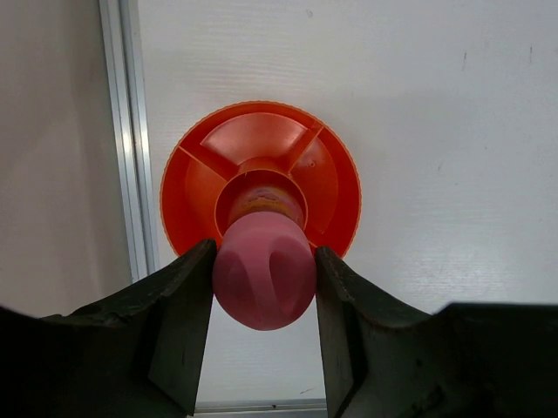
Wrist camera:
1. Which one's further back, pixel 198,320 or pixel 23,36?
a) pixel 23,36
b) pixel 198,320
a
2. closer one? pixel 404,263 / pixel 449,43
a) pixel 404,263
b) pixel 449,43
b
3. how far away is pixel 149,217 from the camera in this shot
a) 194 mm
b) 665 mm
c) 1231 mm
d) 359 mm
d
